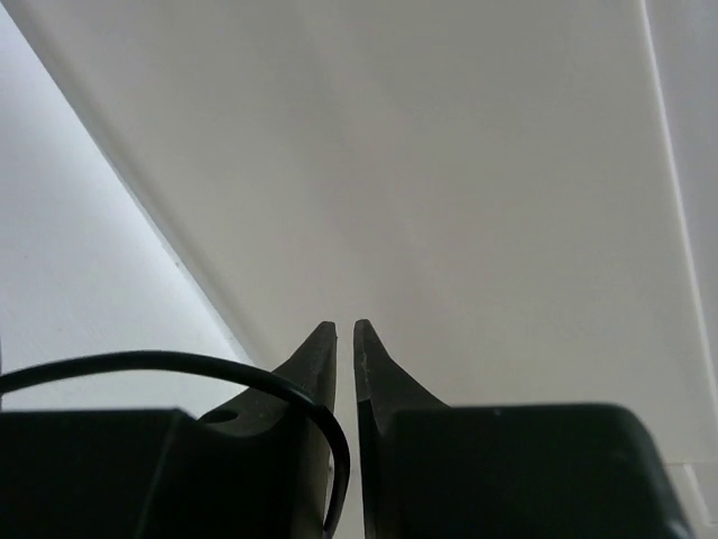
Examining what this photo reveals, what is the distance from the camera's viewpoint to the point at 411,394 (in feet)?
0.279

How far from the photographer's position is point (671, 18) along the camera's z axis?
32.7 centimetres

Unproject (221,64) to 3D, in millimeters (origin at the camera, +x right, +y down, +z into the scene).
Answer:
(-139, -206, 437)

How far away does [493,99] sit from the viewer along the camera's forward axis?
38.3 centimetres

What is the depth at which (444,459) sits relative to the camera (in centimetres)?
3.1

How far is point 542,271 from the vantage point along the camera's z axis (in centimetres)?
45.9

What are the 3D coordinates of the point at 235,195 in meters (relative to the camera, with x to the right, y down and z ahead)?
(-0.148, -0.090, 0.521)

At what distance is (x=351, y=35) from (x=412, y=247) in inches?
8.53

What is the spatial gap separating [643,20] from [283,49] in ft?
0.973

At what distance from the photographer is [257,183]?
50.2 cm

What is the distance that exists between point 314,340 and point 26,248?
0.436m

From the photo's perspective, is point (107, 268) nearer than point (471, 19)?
No

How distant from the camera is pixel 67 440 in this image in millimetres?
32

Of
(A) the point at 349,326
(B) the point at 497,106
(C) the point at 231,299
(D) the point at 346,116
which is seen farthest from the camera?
(C) the point at 231,299

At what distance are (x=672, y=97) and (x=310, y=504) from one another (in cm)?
41.1

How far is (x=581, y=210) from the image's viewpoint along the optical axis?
1.357ft

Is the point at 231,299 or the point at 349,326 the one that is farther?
the point at 231,299

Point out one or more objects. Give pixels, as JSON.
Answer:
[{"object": "thin black cord", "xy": [341, 459]}]
